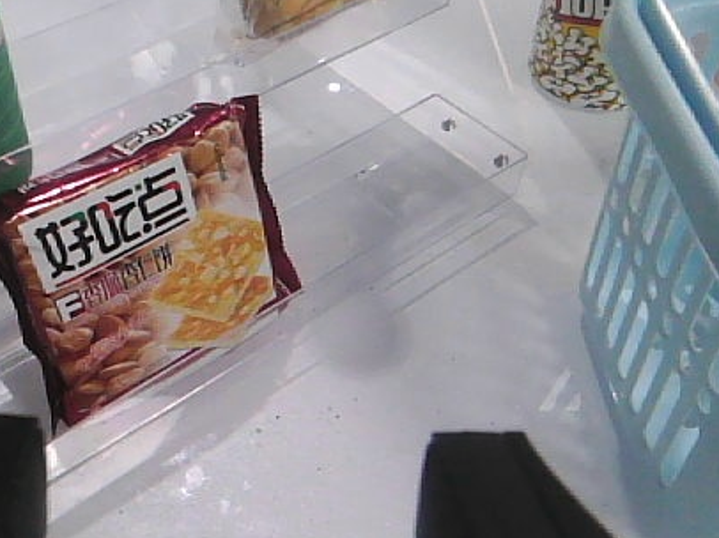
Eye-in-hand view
Does the maroon cracker packet at <140, 259> have a width larger than 200 mm?
a) No
b) Yes
=> a)
In this picture, how far from the camera is the maroon cracker packet at <140, 259>?
a) 394 mm
b) 674 mm
=> a)
